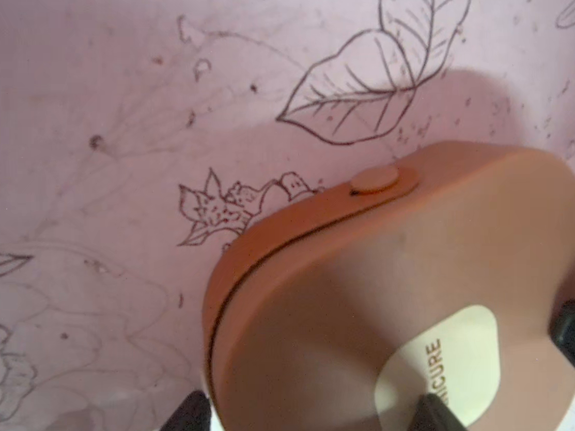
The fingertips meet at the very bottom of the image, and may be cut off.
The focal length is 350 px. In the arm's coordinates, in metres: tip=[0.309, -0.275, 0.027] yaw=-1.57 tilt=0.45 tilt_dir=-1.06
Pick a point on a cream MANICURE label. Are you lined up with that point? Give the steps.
Cream MANICURE label: pixel (453, 368)
Where the gripper would land: (315, 414)
Error right in the picture ≈ 0.035 m
Error up in the picture ≈ 0.013 m
Picture right, in the arm's axes = (cos(yaw), sin(yaw)) = (cos(-1.57), sin(-1.57)) = (0.001, -1.000)
Picture up, in the arm's axes = (-sin(yaw), cos(yaw)) = (1.000, 0.001)
Move = error right × picture right + error up × picture up = 0.035 × (0.001, -1.000) + 0.013 × (1.000, 0.001) = (0.013, -0.035) m
Goal = tip + move = (0.309, -0.275) + (0.013, -0.035) = (0.322, -0.310) m
Length of the move = √(0.013² + (-0.035)²) = 0.037 m
Lined up (within 0.02 m)? 0.037 ≥ 0.02, so no
